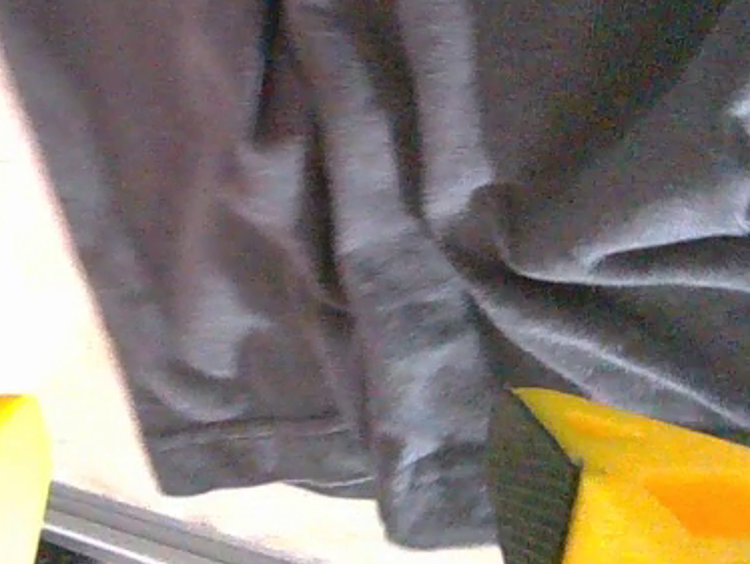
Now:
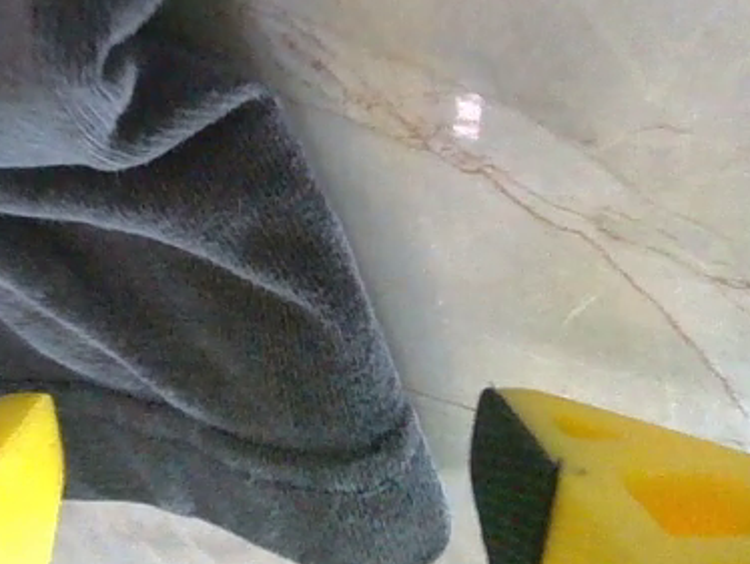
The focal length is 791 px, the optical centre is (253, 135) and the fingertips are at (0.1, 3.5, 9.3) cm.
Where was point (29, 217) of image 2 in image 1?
[630, 287]
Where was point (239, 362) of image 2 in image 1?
out of view
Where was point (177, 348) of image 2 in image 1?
[741, 376]
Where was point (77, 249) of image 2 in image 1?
[639, 315]
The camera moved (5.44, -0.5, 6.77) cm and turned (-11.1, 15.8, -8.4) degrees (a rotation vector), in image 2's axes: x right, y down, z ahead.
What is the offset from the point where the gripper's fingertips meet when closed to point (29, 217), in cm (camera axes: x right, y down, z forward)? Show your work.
Same point in image 1: (630, 287)
Lens distortion: small
With the camera's turn undone = (630, 287) rotated by (11.1, -15.8, 8.4) degrees = (371, 158)
Parallax in x = 371 − 29 = 342 px
Pixels from centre = 371 − 253 = 118 px
Depth = (focal length × move right − pixels from centre × move ahead) / parallax = (791 × 5.44 − 118 × 6.77) / 342 = (4303.04 − 798.86) / 342 = 3504.18 / 342 = 10.2 cm
Right of the camera = (x − centre x) × depth / focal length = (29 − 253) × 10.2 / 791 = -2.9 cm
Down from the camera = (y − centre y) × depth / focal length = (217 − 135) × 10.2 / 791 = 1.1 cm
From the fingertips = (right, down, depth) − fingertips = (-2.9, 1.1, 10.2) − (0.1, 3.5, 9.3) = (-3.0, -2.4, 0.9) cm
Is that point where the fingertips would close? no
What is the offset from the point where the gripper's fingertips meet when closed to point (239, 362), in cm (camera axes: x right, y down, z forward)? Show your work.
Same point in image 1: out of view, so can't triangulate
Depth ≈ 10.5 cm
Right of the camera = (x − centre x) × depth / focal length = (239 − 253) × 10.5 / 791 = -0.2 cm
Down from the camera = (y − centre y) × depth / focal length = (362 − 135) × 10.5 / 791 = 3.0 cm
From the fingertips = (right, down, depth) − fingertips = (-0.2, 3.0, 10.5) − (0.1, 3.5, 9.3) = (-0.3, -0.5, 1.2) cm
Is that point where the fingertips would close? maybe
